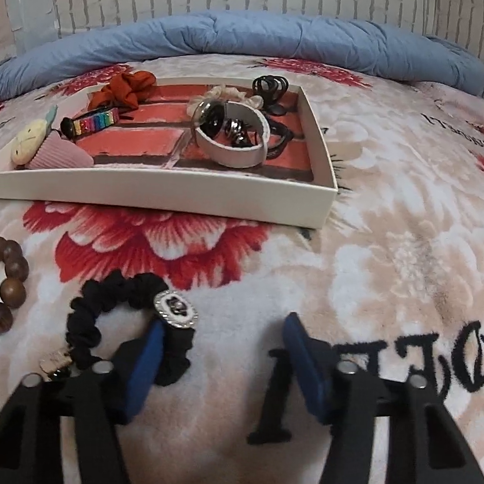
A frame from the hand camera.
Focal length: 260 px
To carry the rhinestone oval charm seen at 175,310 over to the black scrunchie seen at 101,297, should the arm head toward the right side of the frame?
No
For an arm entering from the right edge of the camera's view, which of the rhinestone oval charm seen at 175,310 or the black scrunchie seen at 101,297 is first in line?
The rhinestone oval charm
